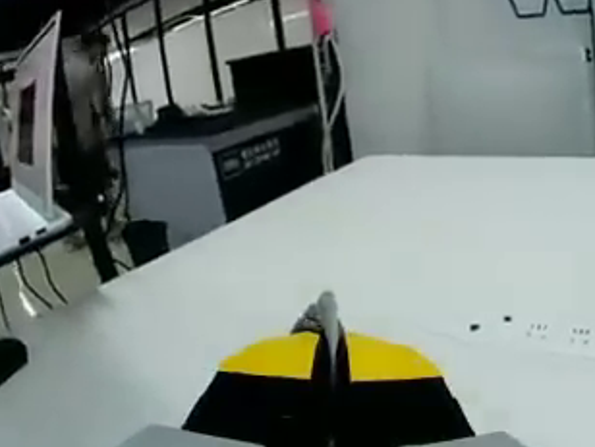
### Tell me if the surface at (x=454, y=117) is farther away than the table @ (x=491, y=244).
Yes.

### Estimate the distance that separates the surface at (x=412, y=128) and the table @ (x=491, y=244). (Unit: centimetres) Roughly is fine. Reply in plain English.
The actual distance between the surface at (x=412, y=128) and the table @ (x=491, y=244) is close to 208 centimetres.

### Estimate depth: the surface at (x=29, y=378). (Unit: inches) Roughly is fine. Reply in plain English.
The camera is separated from the surface at (x=29, y=378) by 14 inches.

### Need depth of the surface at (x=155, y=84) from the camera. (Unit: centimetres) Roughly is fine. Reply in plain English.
The distance from the camera to the surface at (x=155, y=84) is 464 centimetres.

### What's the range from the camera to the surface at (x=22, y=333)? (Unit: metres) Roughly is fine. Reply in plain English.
Looking through the camera, the surface at (x=22, y=333) is about 0.43 metres away.

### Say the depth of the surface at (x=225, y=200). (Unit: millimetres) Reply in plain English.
The estimated depth of the surface at (x=225, y=200) from the camera is 2135 millimetres.

